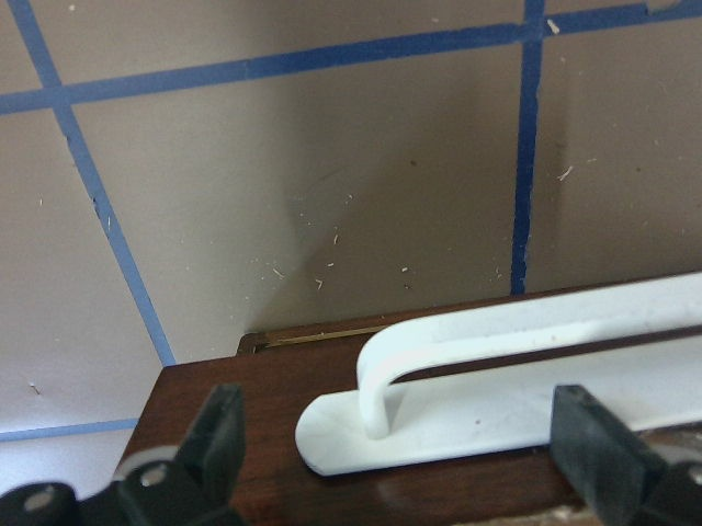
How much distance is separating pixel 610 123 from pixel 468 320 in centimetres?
18.5

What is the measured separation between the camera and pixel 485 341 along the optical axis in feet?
0.465

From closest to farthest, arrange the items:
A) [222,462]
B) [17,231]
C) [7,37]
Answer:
1. [222,462]
2. [7,37]
3. [17,231]

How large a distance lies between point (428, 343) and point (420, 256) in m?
0.173

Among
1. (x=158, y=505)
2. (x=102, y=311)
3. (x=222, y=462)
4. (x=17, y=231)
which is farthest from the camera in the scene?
(x=102, y=311)

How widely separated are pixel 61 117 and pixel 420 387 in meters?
0.229

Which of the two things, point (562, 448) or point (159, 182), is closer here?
point (562, 448)

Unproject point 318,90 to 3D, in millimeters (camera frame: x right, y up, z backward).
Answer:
(-21, 87, -260)

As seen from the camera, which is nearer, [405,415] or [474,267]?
[405,415]

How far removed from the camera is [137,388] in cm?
36.5

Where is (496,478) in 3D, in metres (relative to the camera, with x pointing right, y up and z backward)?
(0.040, -0.064, -0.151)

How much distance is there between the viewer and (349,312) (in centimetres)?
33.4

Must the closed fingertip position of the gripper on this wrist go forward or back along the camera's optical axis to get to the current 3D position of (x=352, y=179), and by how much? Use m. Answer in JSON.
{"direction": "forward", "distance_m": 0.126}

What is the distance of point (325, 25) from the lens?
24.5 centimetres

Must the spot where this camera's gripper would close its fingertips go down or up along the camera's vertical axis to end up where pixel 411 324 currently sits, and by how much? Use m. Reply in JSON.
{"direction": "up", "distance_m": 0.020}

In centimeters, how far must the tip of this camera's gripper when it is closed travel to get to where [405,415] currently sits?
1.5

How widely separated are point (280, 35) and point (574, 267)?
21.9 centimetres

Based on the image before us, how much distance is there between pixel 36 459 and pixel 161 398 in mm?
287

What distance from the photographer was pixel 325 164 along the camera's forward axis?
0.281 metres

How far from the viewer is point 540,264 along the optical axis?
0.319 m

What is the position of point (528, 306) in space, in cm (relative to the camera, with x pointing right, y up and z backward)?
(4.9, -1.3, -14.9)

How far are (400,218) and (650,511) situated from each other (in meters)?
0.231

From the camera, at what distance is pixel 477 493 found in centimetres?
14.8

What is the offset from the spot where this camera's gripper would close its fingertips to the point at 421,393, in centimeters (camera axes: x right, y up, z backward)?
(0.9, -0.6, -1.4)

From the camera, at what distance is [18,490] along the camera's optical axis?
92 mm

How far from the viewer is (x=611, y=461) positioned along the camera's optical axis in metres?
0.108
